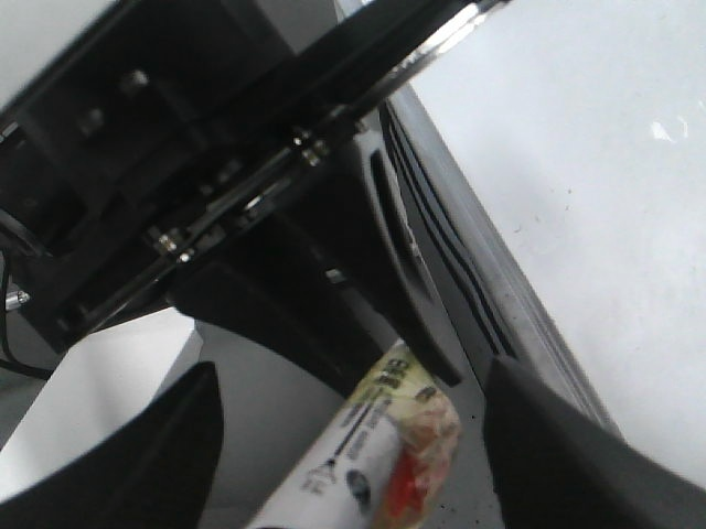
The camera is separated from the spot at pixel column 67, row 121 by 11.0 centimetres.
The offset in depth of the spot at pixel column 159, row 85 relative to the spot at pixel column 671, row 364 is -10.1 centimetres.
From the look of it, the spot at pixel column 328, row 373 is 14.5 centimetres from the camera.
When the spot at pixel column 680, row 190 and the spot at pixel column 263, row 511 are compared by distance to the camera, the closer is the spot at pixel column 263, row 511.
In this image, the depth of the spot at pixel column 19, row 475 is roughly 40.4 centimetres.
